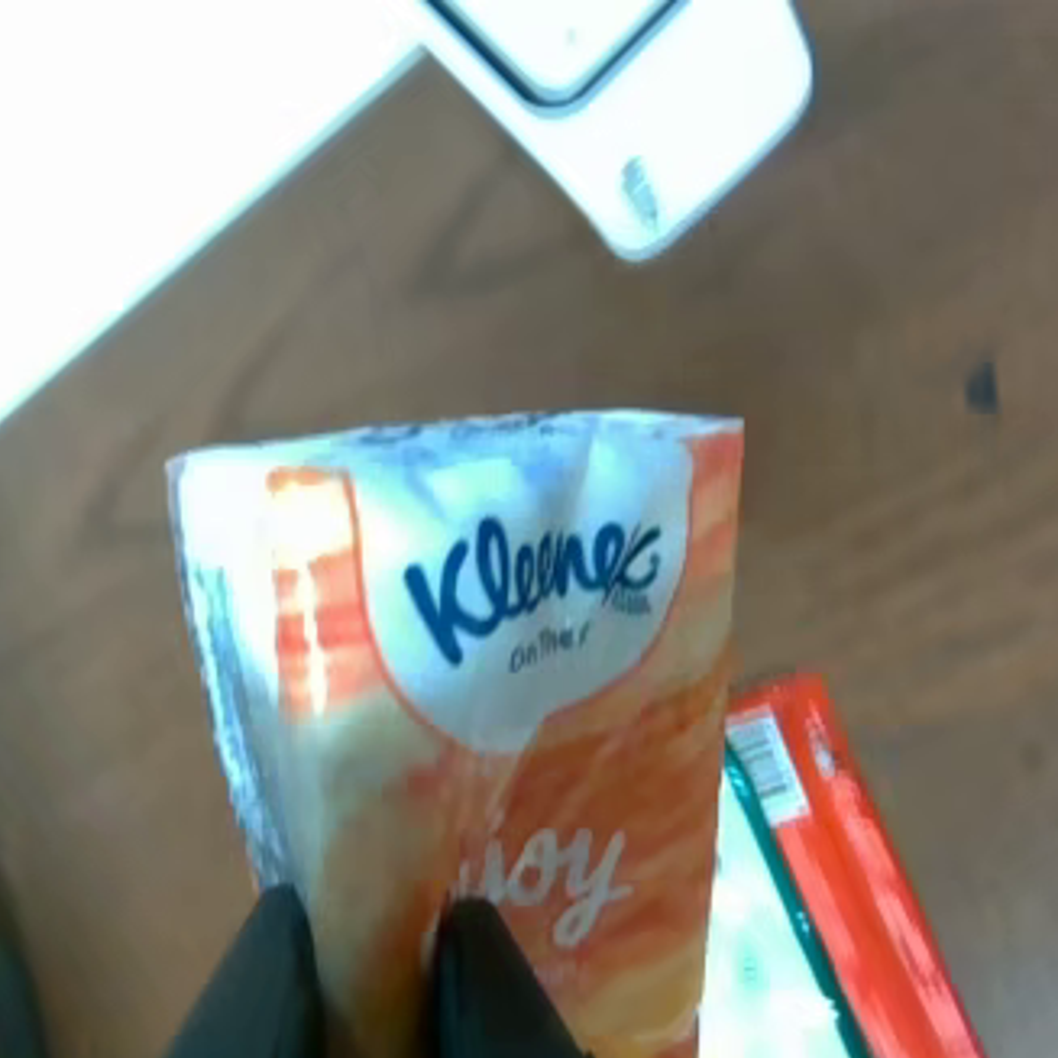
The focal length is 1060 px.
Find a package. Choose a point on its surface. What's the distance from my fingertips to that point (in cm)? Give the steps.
Where the fingertips would meet: at (380, 955), depth ≈ 9.5 cm
Package: at (787, 739), depth ≈ 32.1 cm
Forward = object depth − fingertip depth = 32.1 − 9.5 = 22.6 cm
Right of the fingertips ≈ 12.2 cm
Down from the fingertips ≈ 1.4 cm
Distance = √(forward² + right² + down²) = √(22.6² + 12.2² + 1.4²) = 25.7 cm
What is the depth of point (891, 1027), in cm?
28.7
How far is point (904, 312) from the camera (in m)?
0.34
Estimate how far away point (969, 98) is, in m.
0.34
